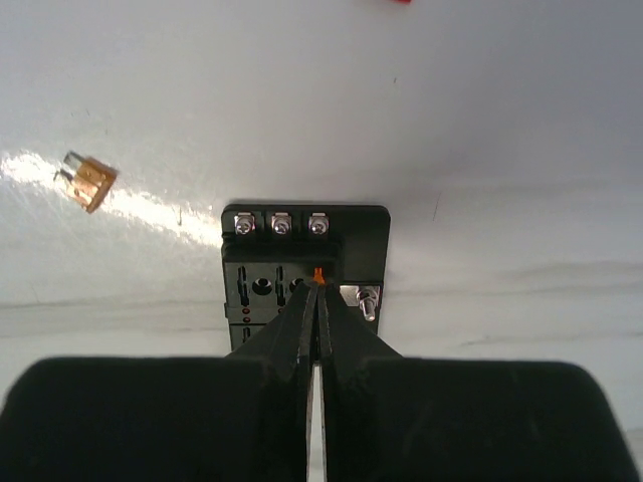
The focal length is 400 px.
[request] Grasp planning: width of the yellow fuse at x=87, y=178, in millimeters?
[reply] 20
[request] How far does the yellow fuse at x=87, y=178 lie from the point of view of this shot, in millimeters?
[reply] 154
